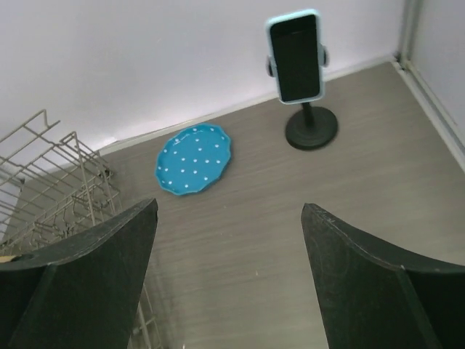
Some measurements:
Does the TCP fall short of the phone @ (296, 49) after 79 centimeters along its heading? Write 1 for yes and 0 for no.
0
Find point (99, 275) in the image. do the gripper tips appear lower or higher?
higher
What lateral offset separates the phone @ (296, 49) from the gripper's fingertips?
0.093 meters right
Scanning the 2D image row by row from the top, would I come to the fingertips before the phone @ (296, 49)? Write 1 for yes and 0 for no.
0
